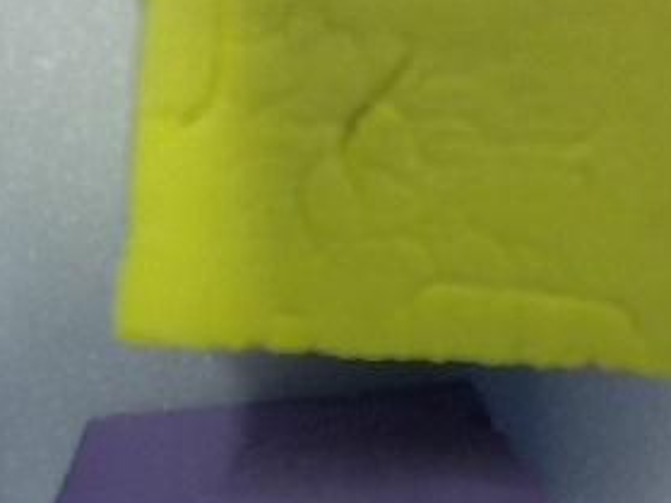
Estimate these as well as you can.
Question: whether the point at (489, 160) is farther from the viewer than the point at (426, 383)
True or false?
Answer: false

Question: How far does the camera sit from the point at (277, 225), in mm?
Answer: 102 millimeters

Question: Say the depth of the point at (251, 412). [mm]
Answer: 167 millimeters

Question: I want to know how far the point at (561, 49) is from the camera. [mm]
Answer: 100 millimeters

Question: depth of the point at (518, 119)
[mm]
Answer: 101 millimeters

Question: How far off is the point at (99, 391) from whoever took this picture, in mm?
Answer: 169 millimeters

